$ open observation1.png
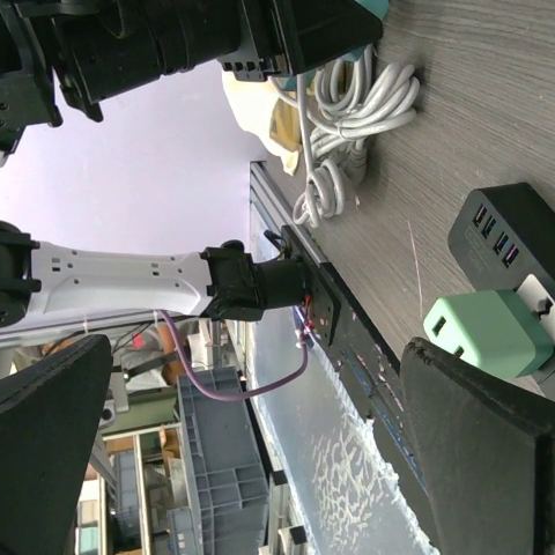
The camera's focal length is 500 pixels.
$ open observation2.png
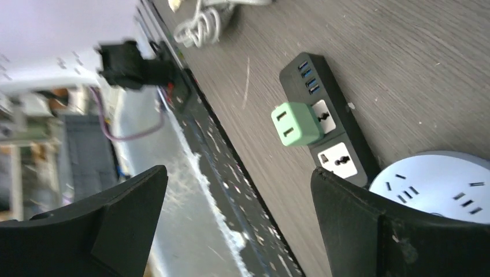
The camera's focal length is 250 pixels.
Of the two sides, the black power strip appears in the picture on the right.
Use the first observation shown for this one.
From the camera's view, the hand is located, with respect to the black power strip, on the left.
